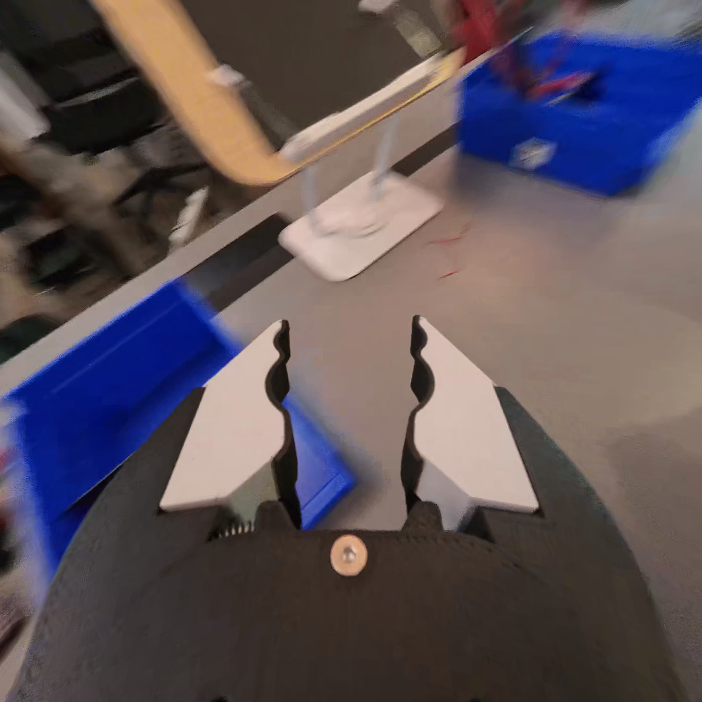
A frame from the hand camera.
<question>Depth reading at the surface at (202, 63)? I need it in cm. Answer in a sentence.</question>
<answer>Relative to the camera, the surface at (202, 63) sits at a depth of 27.2 cm.</answer>
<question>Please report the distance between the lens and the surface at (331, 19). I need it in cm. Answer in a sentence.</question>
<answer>From where the picture was taken, the surface at (331, 19) is about 30.4 cm away.</answer>
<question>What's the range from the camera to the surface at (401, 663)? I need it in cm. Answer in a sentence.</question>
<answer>The z-distance from the camera to the surface at (401, 663) is 3.9 cm.</answer>
